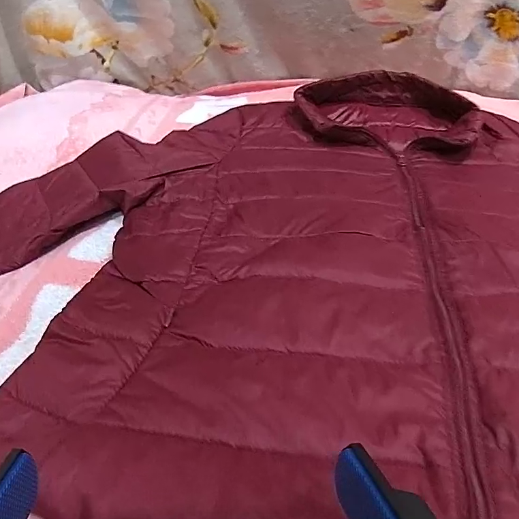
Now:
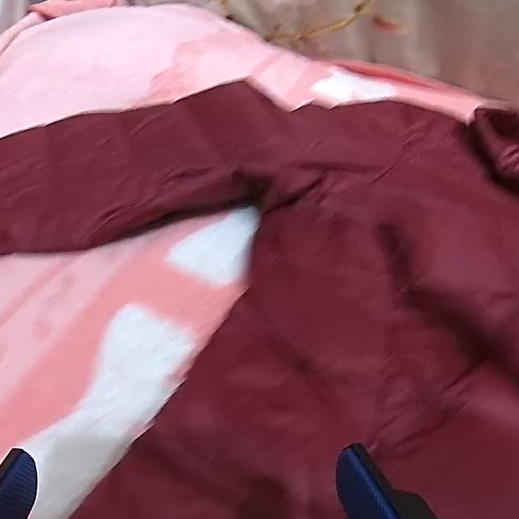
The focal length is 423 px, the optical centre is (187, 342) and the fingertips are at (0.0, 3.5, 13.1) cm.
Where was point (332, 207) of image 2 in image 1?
[169, 196]
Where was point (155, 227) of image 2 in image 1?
[63, 240]
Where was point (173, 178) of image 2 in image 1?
[68, 209]
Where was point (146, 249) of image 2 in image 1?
[57, 253]
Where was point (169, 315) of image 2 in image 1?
[67, 283]
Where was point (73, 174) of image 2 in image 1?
[12, 225]
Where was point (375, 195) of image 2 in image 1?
[204, 180]
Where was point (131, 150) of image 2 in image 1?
[45, 201]
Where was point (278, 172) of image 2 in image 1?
[131, 186]
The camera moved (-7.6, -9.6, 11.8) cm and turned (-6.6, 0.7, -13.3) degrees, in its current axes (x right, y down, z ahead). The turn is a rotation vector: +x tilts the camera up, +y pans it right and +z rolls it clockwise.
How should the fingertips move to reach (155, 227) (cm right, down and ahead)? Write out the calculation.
In image 1: (63, 240)
Lens distortion: too large to triangulate
Depth by eye: about 25.8 cm
Right of the camera: about -2.0 cm
Down from the camera: about -7.2 cm
From the fingertips = (right, down, depth) - fingertips = (-2.0, -7.2, 25.8) - (0.0, 3.5, 13.1) = (-2.0, -10.7, 12.7) cm
Between the fingers? no
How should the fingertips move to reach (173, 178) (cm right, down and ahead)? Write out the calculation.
In image 1: (68, 209)
Lens distortion: too large to triangulate
Depth by eye: about 26.0 cm
Right of the camera: about -0.9 cm
Down from the camera: about -10.6 cm
From the fingertips = (right, down, depth) - fingertips = (-0.9, -10.6, 26.0) - (0.0, 3.5, 13.1) = (-0.9, -14.1, 12.9) cm
Between the fingers? no
